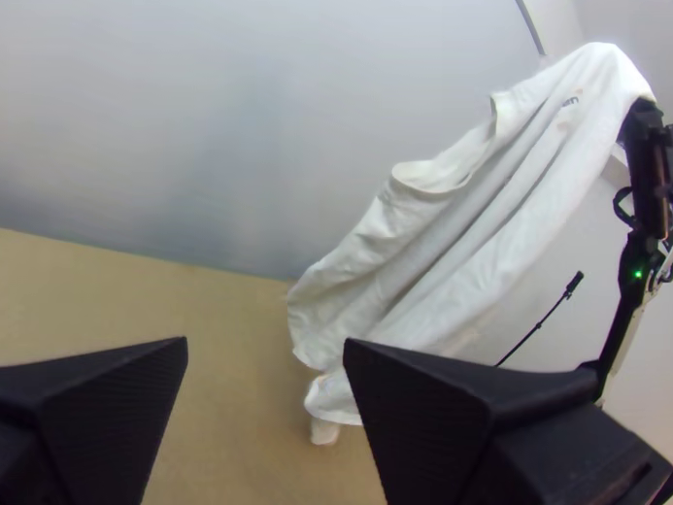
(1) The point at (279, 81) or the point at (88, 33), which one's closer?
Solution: point at (88, 33)
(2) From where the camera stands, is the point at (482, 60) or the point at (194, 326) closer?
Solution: point at (194, 326)
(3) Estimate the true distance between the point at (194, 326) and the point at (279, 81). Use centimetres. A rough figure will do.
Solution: 54
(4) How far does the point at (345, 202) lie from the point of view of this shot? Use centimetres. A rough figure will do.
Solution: 99
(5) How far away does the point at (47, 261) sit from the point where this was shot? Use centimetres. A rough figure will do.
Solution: 42
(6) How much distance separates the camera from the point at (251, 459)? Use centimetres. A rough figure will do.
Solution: 42
